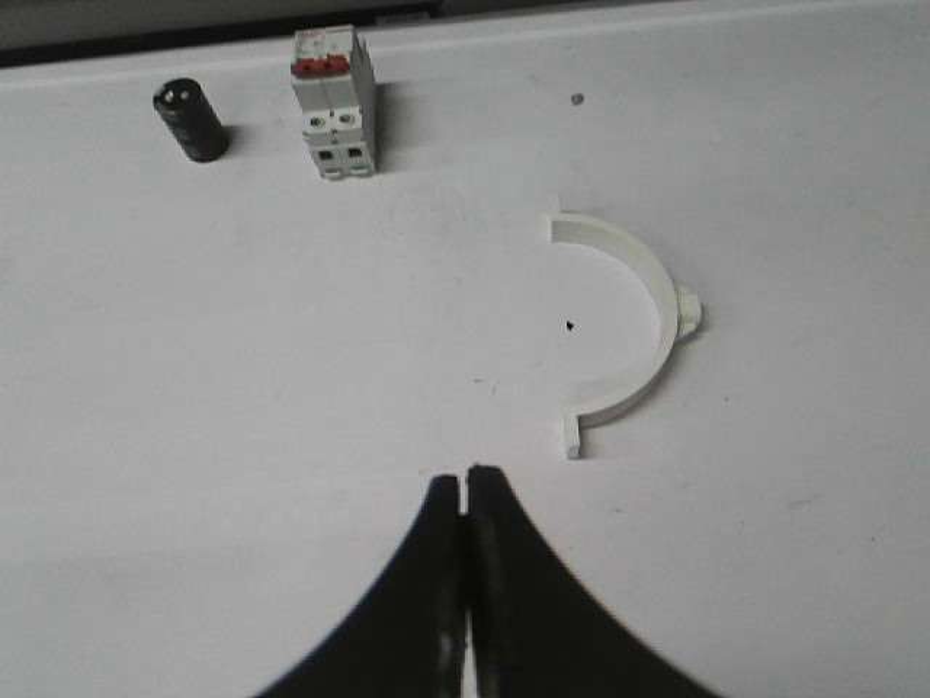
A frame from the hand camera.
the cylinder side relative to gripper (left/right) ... Left
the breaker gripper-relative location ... Left: 7.7 centimeters, then up: 6.7 centimeters, then forward: 32.6 centimeters
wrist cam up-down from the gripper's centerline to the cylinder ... Up: 4.6 centimeters
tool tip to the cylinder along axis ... 35.3 centimeters
